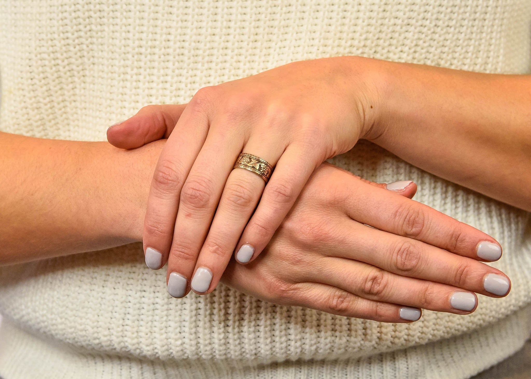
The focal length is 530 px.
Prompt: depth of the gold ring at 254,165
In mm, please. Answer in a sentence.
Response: From the lens, the gold ring at 254,165 is about 278 millimeters away.

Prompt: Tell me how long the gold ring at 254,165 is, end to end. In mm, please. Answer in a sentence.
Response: Physically, the gold ring at 254,165 is about 19 millimeters in length.

